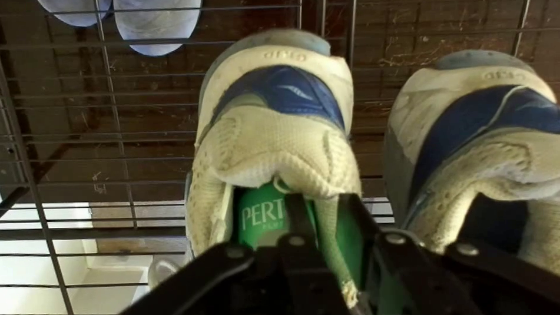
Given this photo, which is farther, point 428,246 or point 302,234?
point 428,246

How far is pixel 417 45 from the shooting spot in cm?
58.5

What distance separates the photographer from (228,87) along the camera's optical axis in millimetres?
232

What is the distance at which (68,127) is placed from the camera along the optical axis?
610 millimetres

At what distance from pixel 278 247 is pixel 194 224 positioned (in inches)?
2.94

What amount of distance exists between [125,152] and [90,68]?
12.9cm

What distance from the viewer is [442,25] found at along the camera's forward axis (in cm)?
57.5

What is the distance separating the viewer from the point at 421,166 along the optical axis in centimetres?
23.2

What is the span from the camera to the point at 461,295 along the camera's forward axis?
0.097m

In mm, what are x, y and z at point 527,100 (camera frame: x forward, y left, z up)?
(199, -107, 25)

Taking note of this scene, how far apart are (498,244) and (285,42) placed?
16.1cm

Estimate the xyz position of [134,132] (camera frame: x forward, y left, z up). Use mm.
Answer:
(603, 208, 35)

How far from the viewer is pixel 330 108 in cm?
21.2

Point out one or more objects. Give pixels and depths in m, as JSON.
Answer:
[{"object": "green bottle", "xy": [260, 215], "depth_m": 0.178}]

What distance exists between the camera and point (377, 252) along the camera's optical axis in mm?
128

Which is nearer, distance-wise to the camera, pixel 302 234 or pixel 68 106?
pixel 302 234

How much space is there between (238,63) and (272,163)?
0.277ft

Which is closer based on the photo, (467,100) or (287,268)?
(287,268)
